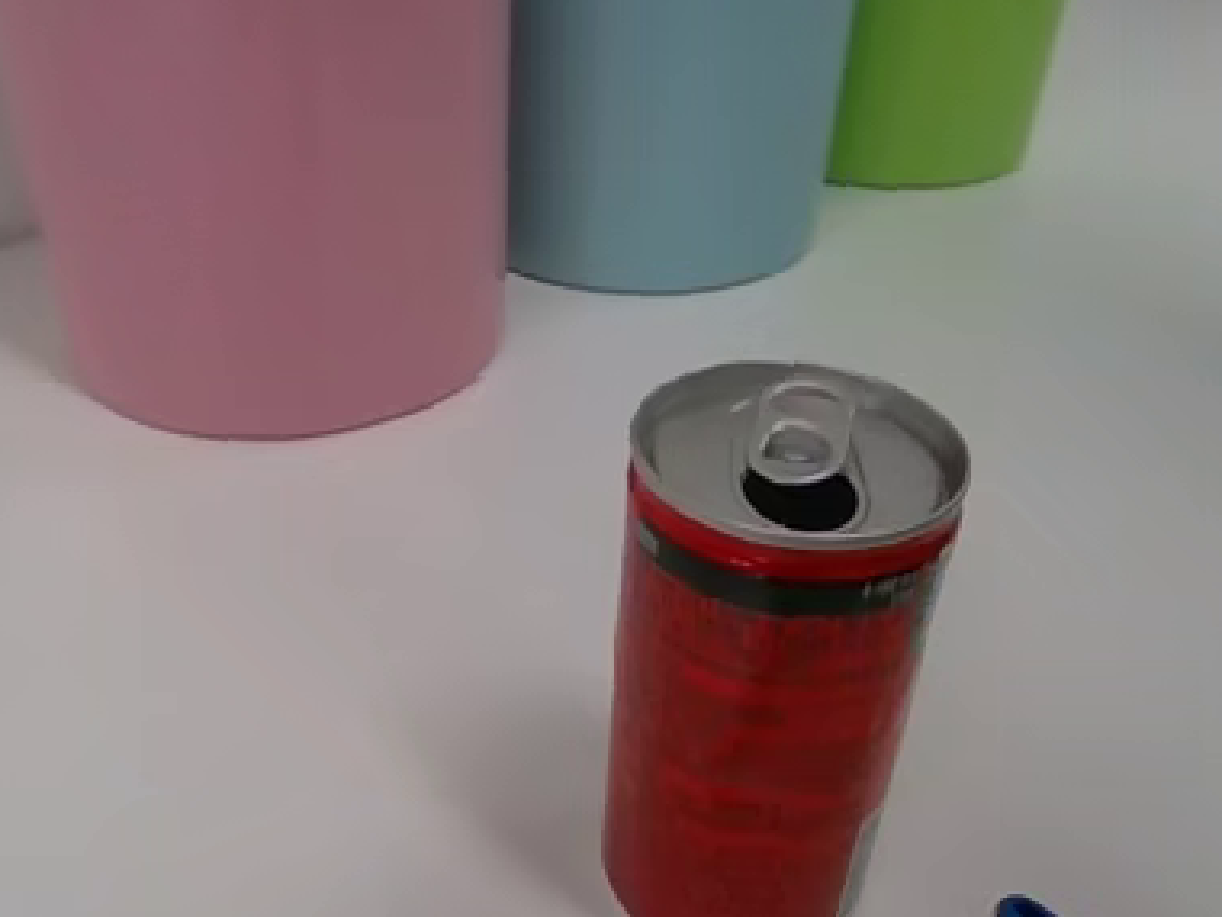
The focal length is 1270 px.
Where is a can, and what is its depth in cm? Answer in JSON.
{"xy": [779, 577], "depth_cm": 18.3}
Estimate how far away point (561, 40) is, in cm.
42.5
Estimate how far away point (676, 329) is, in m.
0.455
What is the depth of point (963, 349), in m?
0.442
